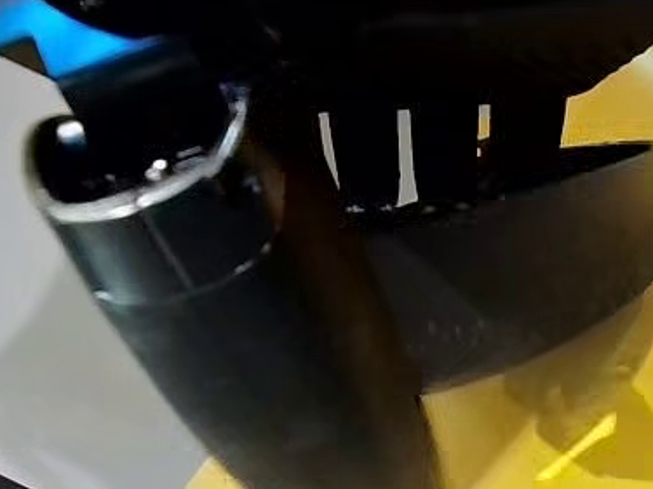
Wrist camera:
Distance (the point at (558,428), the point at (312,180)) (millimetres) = 116
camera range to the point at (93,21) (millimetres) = 56
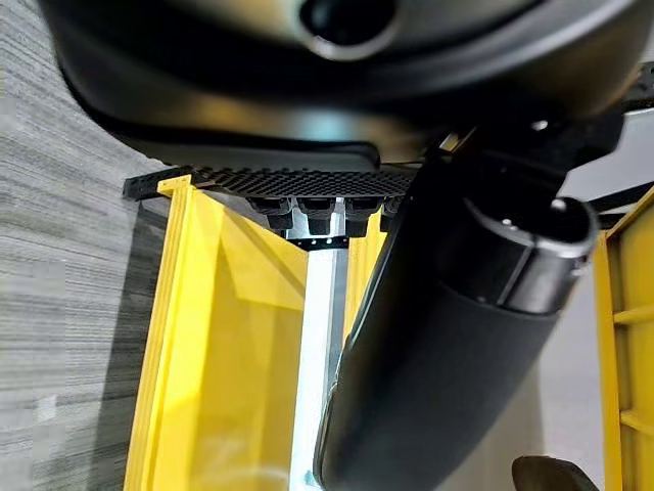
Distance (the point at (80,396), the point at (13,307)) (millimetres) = 196
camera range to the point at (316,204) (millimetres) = 149
